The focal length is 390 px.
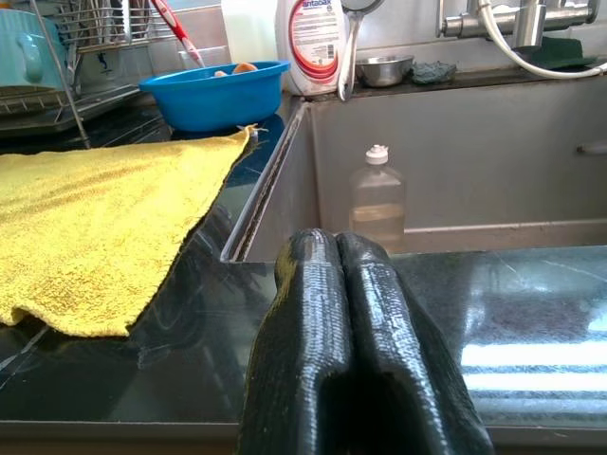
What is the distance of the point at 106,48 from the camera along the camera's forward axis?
41.1cm

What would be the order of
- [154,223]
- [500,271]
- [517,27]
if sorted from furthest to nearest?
[517,27] > [154,223] > [500,271]

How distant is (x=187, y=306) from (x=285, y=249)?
76 mm

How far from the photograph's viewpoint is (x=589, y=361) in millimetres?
108

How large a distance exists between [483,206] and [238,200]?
0.443m

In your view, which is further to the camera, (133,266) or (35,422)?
(133,266)

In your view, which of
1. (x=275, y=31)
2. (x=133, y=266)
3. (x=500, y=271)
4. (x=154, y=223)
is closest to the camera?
(x=500, y=271)

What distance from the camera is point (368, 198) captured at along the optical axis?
1.640 ft

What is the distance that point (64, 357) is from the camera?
0.428 feet

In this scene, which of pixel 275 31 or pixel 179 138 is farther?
pixel 275 31

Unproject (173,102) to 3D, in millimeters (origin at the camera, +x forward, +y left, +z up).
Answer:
(376, 132, 117)

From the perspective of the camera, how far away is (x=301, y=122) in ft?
1.474

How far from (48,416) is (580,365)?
0.502ft

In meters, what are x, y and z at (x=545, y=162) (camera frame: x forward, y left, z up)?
(0.531, -0.331, 0.083)

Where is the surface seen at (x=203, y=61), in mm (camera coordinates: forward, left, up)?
(533, 145, 224)

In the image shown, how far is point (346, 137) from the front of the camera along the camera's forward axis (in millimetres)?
532

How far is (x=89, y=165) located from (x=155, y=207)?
0.146 m

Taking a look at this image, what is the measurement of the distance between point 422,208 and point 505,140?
0.141m

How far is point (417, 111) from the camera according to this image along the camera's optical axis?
0.512 metres

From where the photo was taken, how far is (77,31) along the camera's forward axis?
1.342 feet

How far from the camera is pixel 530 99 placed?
496mm

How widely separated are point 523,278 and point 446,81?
43.7 cm

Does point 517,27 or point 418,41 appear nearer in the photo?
point 517,27
